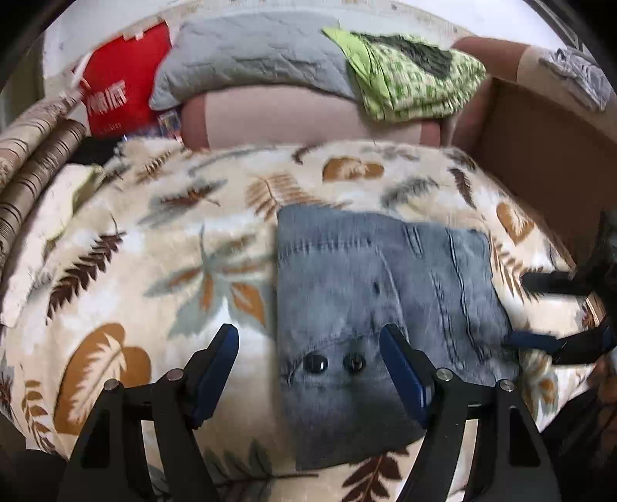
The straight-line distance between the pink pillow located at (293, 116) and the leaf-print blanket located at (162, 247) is 48.9 cm.
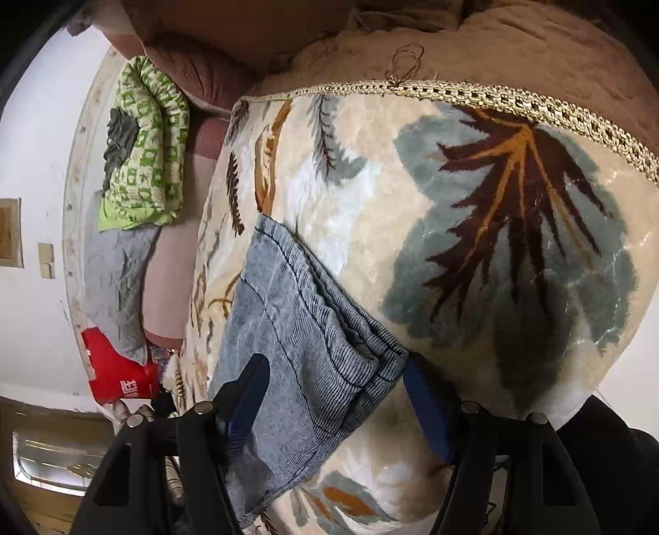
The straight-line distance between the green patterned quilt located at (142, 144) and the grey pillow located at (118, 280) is 42.1 cm.
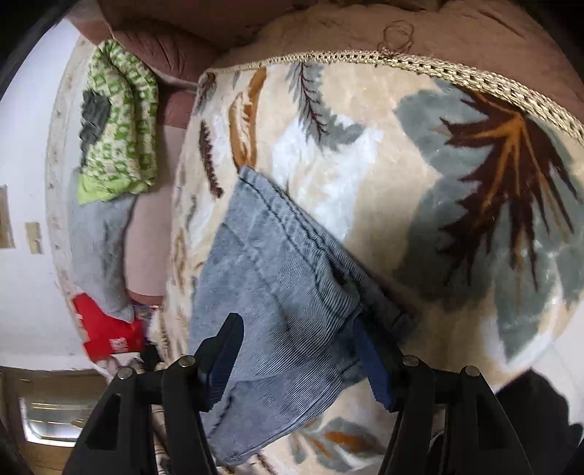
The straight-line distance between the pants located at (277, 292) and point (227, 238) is 9.3 cm.
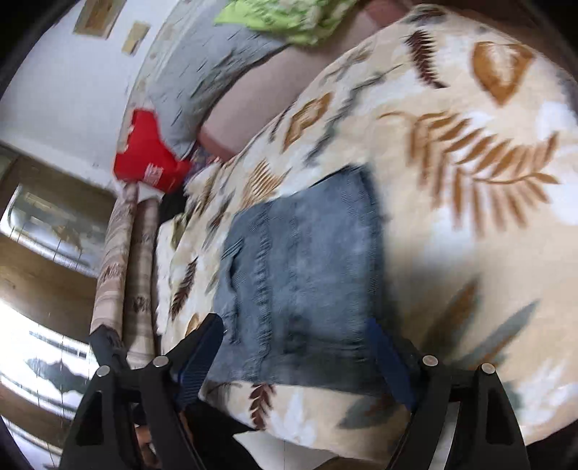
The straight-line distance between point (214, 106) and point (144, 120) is 37.2 cm.
